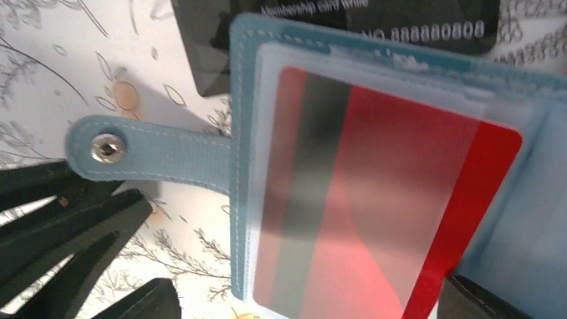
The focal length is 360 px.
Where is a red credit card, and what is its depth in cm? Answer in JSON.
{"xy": [388, 169], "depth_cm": 8.4}
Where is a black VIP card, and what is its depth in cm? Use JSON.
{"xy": [415, 4], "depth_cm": 8.0}
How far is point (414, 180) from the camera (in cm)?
8.3
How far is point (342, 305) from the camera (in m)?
0.11
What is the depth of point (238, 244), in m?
0.12
